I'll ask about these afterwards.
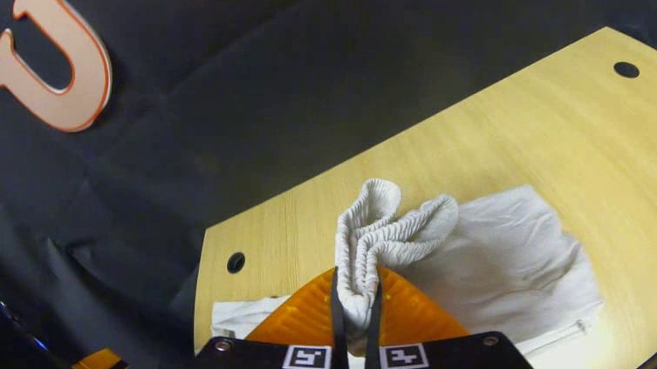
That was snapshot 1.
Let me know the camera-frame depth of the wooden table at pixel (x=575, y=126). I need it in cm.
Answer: 26.7 centimeters.
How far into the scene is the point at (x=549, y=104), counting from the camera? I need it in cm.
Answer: 31.6 centimeters.
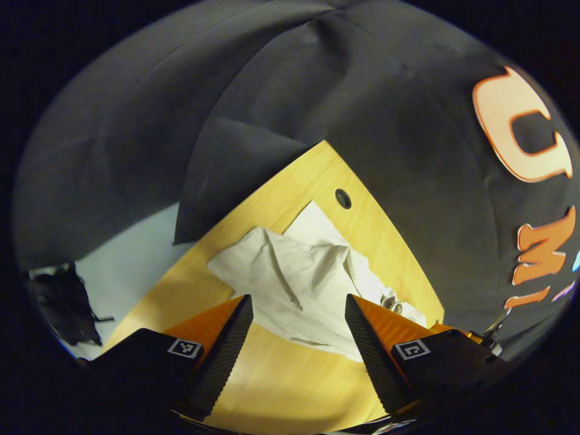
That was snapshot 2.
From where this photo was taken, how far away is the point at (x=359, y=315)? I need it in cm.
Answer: 10.5 centimeters.
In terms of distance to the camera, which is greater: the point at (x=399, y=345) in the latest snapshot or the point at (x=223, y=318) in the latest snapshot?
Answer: The point at (x=223, y=318) in the latest snapshot.
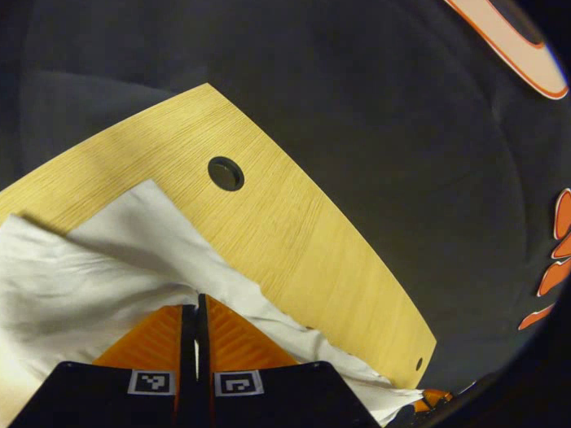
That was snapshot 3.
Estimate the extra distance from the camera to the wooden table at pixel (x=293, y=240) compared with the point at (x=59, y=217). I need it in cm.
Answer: 22.0 centimeters.
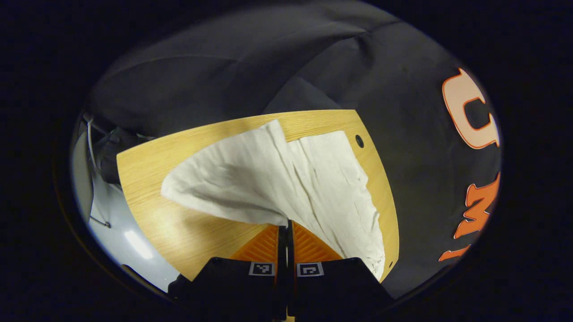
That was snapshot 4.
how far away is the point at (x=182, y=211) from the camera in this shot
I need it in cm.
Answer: 15.6 centimeters.
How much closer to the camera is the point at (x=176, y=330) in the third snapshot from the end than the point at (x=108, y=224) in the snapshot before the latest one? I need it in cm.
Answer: 14.3 centimeters.
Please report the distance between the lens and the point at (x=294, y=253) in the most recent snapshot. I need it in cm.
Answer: 8.3 centimeters.
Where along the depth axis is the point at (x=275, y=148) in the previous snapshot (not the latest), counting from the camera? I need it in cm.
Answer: 47.1 centimeters.
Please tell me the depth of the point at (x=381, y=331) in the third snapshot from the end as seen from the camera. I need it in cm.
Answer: 8.1 centimeters.
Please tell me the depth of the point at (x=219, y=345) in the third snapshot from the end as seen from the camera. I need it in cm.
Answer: 7.0 centimeters.
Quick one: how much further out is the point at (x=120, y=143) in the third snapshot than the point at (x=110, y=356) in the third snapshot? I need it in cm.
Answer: 19.6 centimeters.
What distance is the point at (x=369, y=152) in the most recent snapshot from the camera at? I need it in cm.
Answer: 52.2 centimeters.
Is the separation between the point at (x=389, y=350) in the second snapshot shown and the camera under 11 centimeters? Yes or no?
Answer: Yes.
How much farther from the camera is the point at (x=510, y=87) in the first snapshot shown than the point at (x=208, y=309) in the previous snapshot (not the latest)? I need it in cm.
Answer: 26.1 centimeters.
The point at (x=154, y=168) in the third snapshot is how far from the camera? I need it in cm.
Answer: 28.7 centimeters.
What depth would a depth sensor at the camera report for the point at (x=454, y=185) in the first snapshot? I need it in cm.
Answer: 34.8 centimeters.
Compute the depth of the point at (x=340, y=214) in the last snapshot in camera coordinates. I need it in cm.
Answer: 32.3 centimeters.
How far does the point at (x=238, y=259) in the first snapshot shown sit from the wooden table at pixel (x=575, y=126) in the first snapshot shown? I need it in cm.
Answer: 62.2 centimeters.
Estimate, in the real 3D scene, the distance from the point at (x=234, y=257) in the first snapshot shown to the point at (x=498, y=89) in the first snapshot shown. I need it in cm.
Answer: 60.8 centimeters.
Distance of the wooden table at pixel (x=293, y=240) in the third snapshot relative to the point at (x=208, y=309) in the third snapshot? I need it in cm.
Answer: 28.6 centimeters.
